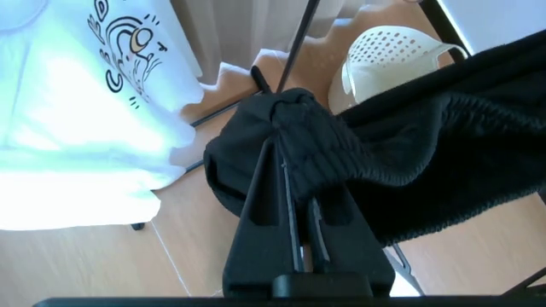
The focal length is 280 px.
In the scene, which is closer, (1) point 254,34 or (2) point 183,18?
(2) point 183,18

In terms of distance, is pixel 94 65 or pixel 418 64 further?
pixel 418 64

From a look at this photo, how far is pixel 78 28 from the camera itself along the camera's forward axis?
1.011 ft

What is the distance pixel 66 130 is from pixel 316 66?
46.46 inches

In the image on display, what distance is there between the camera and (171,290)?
111.4cm

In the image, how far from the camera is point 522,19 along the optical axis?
108.9 cm

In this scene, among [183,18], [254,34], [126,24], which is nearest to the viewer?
[126,24]

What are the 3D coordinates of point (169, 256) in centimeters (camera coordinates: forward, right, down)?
(113.4, -43.4, 41.0)

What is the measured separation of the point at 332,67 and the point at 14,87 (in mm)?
1270

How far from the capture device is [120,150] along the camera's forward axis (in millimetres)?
450

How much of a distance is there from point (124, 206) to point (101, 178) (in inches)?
3.00

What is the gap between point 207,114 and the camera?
1225 millimetres

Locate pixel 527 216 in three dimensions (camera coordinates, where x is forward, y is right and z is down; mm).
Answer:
(1335, 1214, 286)

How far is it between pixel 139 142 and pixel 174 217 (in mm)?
712

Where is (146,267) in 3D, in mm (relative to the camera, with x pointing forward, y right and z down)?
(1119, -524, 451)

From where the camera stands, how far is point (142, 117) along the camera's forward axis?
1.582 feet

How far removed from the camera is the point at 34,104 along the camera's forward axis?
0.257m

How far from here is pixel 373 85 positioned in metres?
1.318

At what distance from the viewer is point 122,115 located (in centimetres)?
42.2

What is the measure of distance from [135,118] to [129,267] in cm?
90.3

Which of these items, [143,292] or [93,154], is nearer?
[93,154]

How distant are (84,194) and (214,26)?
79.4cm

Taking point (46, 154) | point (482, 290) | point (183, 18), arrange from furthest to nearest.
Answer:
point (482, 290), point (183, 18), point (46, 154)
